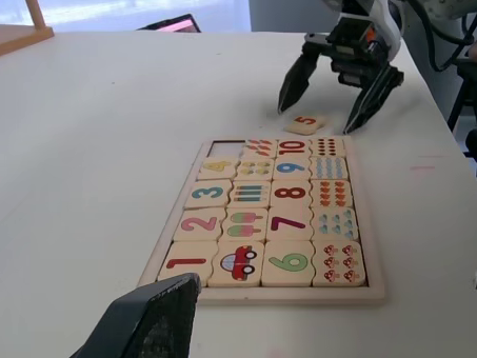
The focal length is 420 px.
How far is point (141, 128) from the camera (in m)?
0.39
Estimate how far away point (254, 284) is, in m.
0.21
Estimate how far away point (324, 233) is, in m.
0.25
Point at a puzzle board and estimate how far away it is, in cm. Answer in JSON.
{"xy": [269, 220], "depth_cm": 26.0}
